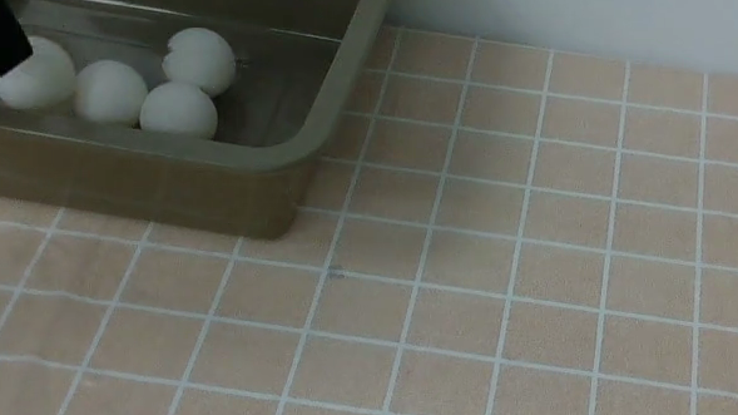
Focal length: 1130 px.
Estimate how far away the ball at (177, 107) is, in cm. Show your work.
Real size ~ 3.7 cm
Edges: (143, 103), (215, 112)
Size in pixels = sqrt((215 - 143)**2 + (112 - 103)**2) = 73 px
Distance = focal length * real size / size in pixels = 1130 * 3.7 / 73 = 57.3 cm
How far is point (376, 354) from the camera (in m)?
0.547
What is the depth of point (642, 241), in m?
0.604
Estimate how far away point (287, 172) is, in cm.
51.3
